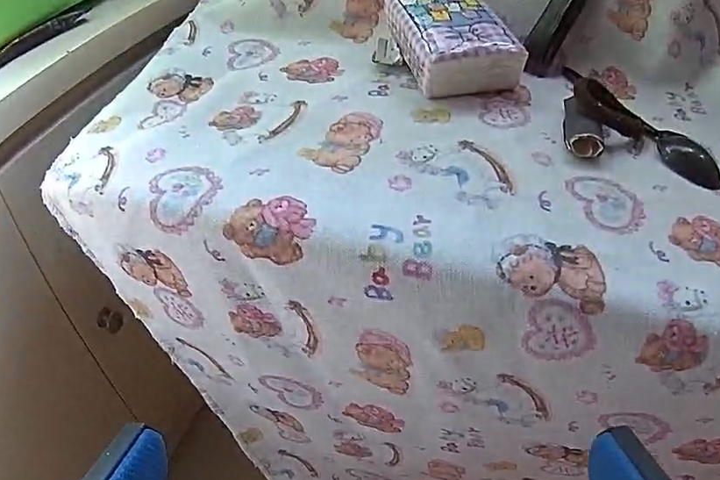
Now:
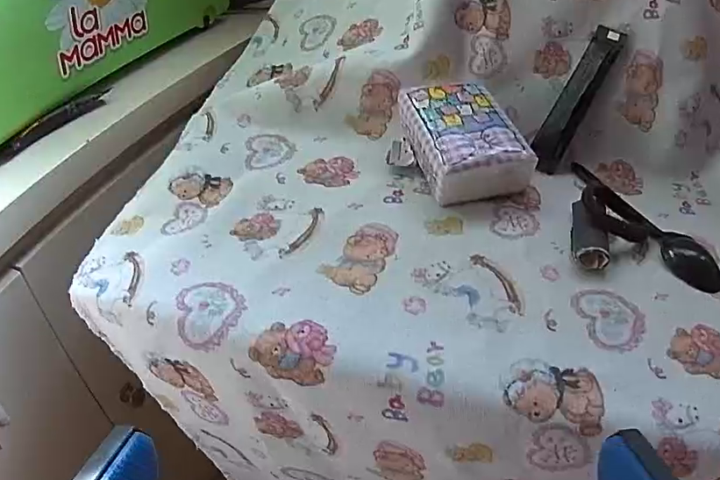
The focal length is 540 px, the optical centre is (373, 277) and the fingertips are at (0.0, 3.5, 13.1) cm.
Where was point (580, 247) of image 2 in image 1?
[573, 135]
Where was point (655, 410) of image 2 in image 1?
[660, 290]
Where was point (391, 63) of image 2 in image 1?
out of view
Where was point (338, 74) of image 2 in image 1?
out of view
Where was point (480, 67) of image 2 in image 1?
out of view
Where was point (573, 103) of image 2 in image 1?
[563, 8]
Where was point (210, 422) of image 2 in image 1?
[185, 326]
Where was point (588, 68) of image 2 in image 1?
out of view
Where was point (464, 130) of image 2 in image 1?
[452, 24]
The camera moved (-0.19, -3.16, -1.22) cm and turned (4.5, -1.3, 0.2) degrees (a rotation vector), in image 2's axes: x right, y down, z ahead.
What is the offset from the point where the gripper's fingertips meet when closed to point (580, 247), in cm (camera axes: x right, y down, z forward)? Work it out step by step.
Match in image 1: (573, 135)
Lens distortion: too large to triangulate
Depth by eye ≈ 23.3 cm
Right of the camera ≈ 9.4 cm
Down from the camera ≈ -1.3 cm
Offset = (right, down, depth) - fingertips = (9.4, -1.3, 23.3) - (0.0, 3.5, 13.1) = (9.4, -4.8, 10.2) cm
Is that point where the fingertips would close? no
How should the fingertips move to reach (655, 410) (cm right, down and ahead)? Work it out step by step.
Match in image 1: (660, 290)
Lens distortion: too large to triangulate
Depth by eye ≈ 17.5 cm
Right of the camera ≈ 10.4 cm
Down from the camera ≈ 4.9 cm
Offset = (right, down, depth) - fingertips = (10.4, 4.9, 17.5) - (0.0, 3.5, 13.1) = (10.4, 1.4, 4.4) cm
Is that point where the fingertips would close? no
